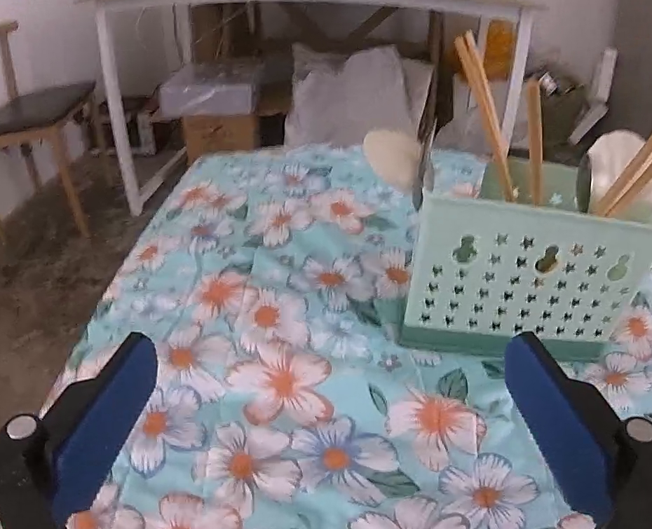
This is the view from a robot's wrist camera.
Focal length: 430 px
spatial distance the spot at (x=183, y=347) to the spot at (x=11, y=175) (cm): 149.3
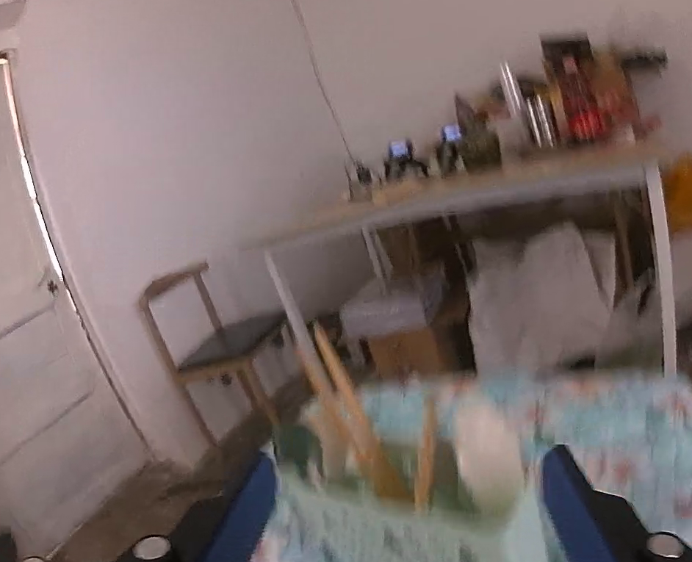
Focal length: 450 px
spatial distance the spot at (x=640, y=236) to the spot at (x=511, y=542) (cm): 162.9
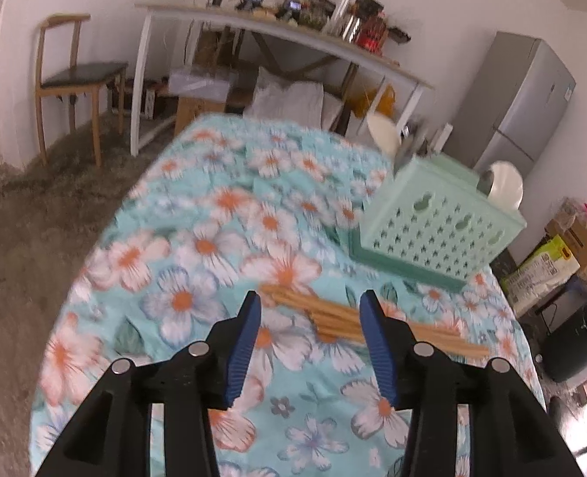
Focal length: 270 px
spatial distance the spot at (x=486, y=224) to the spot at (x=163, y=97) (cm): 178.8
